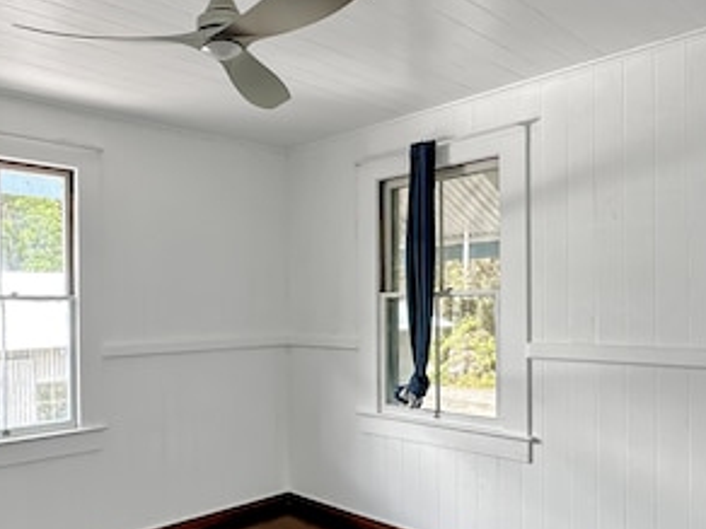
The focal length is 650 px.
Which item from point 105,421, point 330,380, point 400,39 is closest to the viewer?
point 400,39

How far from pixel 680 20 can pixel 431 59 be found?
96cm

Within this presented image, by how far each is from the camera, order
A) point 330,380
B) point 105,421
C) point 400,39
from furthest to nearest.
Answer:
point 330,380
point 105,421
point 400,39

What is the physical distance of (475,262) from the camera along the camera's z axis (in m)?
3.80

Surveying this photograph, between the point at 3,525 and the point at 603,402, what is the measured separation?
3.05 metres

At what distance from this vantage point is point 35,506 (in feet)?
10.3

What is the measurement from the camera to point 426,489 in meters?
3.87

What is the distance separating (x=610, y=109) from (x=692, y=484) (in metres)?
1.71

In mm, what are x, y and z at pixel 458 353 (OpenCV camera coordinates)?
(560, 530, 3832)

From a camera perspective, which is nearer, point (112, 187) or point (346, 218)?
point (112, 187)

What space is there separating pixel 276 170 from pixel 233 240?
0.67m

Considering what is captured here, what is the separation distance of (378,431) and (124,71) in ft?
8.45

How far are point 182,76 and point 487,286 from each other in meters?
1.96

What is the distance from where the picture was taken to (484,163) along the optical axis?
3.80m

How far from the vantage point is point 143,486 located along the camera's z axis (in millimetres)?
3678

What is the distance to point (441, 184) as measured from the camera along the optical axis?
3.98m

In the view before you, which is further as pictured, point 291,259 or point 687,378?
point 291,259

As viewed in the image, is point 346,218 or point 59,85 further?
point 346,218

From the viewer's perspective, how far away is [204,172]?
421cm

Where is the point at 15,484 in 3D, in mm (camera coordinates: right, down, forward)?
(-1786, 1167, 3080)

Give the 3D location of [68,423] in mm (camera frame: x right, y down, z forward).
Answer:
(-1617, 909, 3381)

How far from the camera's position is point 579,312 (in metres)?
3.37

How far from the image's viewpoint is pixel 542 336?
3482mm
